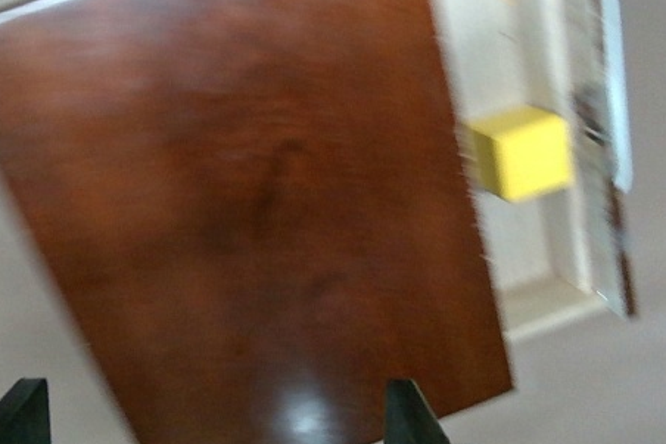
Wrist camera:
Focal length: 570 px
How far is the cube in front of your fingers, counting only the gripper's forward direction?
9 inches

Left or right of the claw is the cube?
right

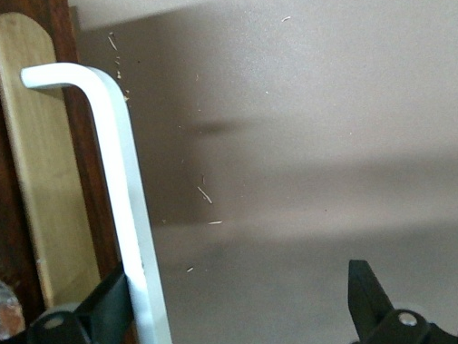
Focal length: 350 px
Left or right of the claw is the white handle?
left

